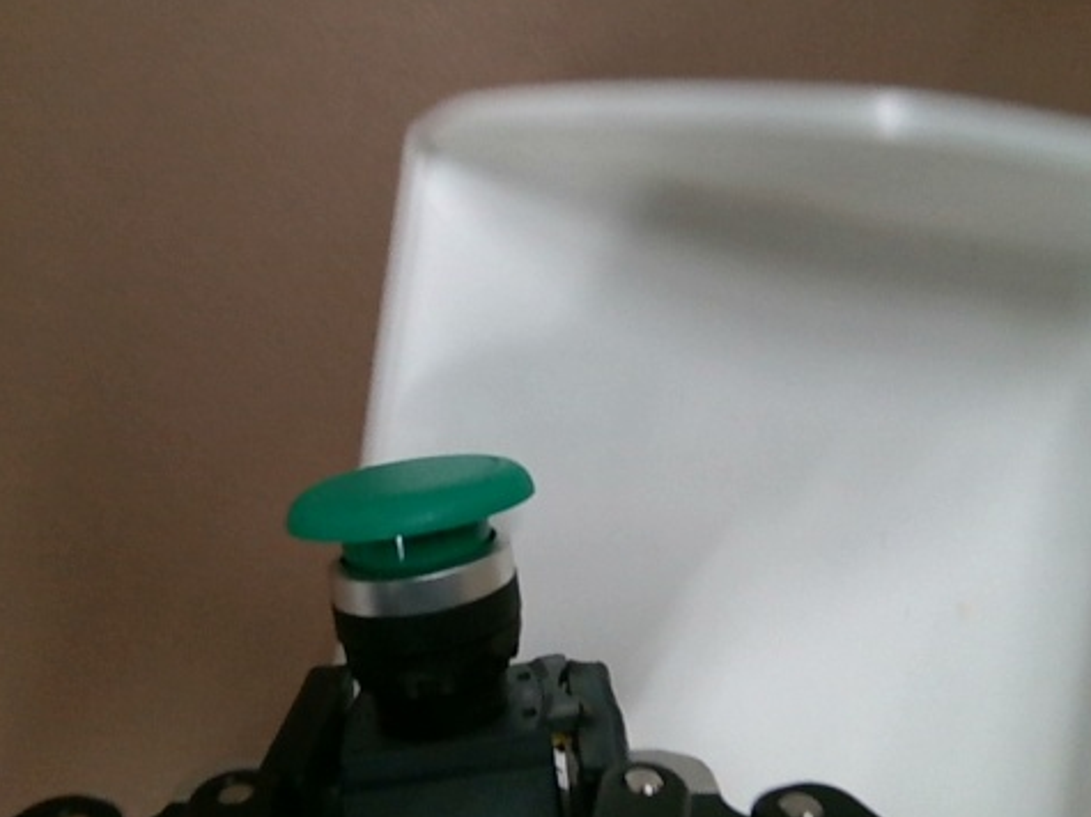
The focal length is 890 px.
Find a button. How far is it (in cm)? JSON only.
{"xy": [412, 503], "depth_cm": 13.2}
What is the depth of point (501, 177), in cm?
25.8
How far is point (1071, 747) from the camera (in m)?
0.249
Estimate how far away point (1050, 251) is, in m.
0.249
